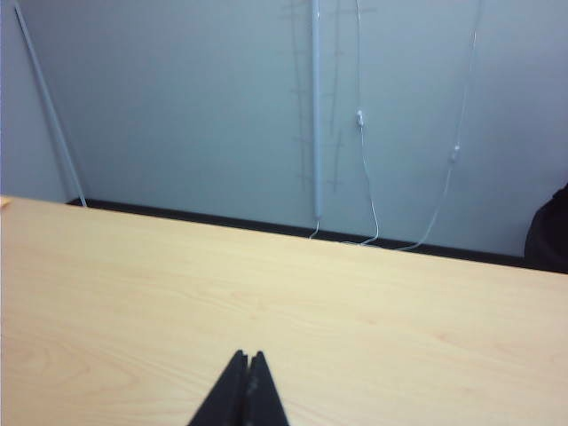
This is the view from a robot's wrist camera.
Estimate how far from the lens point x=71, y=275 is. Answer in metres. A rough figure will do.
0.70 metres from the camera.
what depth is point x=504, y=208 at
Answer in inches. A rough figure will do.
It's about 74 inches away.
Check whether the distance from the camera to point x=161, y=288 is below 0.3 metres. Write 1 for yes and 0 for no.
0
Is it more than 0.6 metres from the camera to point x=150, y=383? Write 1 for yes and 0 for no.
0
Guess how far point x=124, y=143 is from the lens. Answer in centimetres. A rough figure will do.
Somewhere near 240 centimetres.
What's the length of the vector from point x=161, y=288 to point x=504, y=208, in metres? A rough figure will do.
approx 1.71 metres
